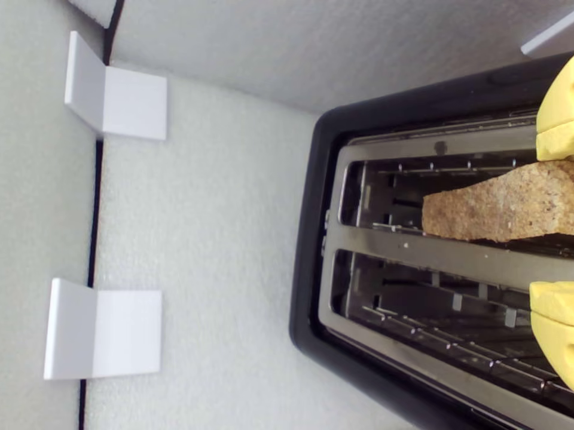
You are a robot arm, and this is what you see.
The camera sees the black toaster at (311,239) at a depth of 391 millimeters.
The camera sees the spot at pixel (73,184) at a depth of 375 millimeters.
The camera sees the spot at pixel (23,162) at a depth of 326 millimeters.
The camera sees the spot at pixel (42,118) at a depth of 352 millimeters.
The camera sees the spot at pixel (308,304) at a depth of 387 millimeters.
